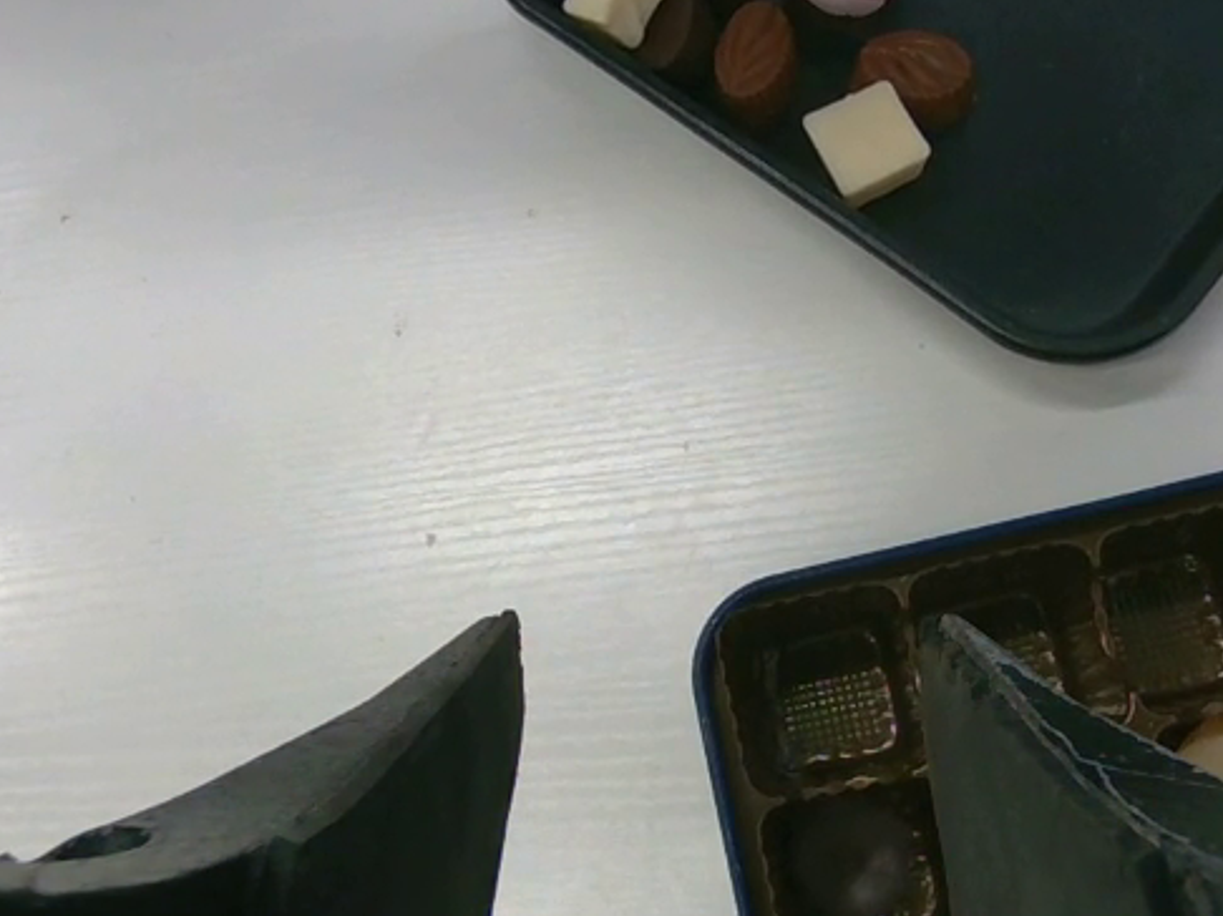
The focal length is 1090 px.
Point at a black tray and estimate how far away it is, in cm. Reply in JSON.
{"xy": [1183, 33], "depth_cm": 31.6}
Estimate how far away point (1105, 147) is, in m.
0.311
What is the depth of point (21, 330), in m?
0.337
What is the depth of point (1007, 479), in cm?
29.4
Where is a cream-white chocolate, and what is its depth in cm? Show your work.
Pixel: (864, 134)
Edge pixels: (846, 99), (894, 188)
Size in pixels = √((894 − 846)² + (188 − 99)²) = 101 px
Actual size ≈ 2.9 cm
Distance from the camera = focal length × actual size ÷ size in pixels = 1090 × 2.9 ÷ 101 = 31.3 cm
